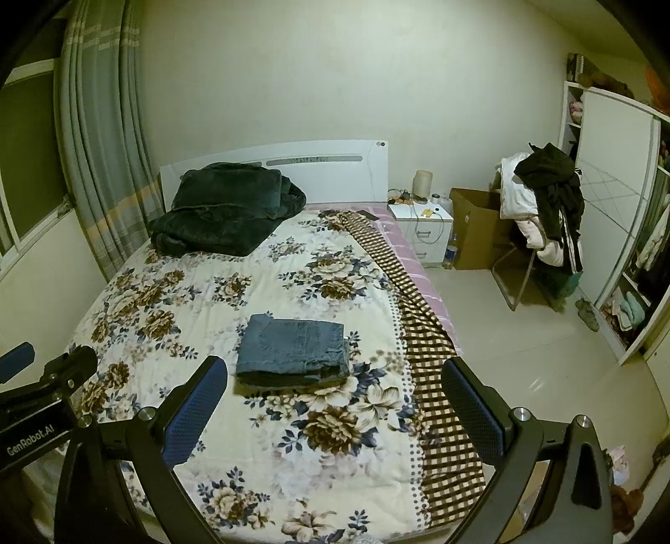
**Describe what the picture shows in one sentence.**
Two black grippers reach toward a bed with a floral sheet, on which lie a folded blue denim item and a dark green blanket, with a white nightstand, a cardboard box, a chair piled with clothes and a wardrobe beyond.

**What is the depth value of the nightstand at pixel [427, 226]? Report lengths in cm. No need to be exact. Use a full sentence.**
The camera's distance to the nightstand at pixel [427, 226] comes out to 170 cm.

**Please estimate how far pixel [449, 186] lies from the nightstand at pixel [427, 226]. Report lengths in cm. No need to be exact. Use a full sentence.**
Between pixel [449, 186] and the nightstand at pixel [427, 226], the distance is 51 cm.

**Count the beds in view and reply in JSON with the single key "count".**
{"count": 1}

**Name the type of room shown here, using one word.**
Bedroom

**Quick check: how far is pixel [140, 296] from pixel [400, 213]? Report lengths in cm. No need to be exact. Tell me briefly.**
Pixel [140, 296] and pixel [400, 213] sit about 170 cm from each other.

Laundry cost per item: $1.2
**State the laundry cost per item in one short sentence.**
The laundry cost is $1.2 per item.

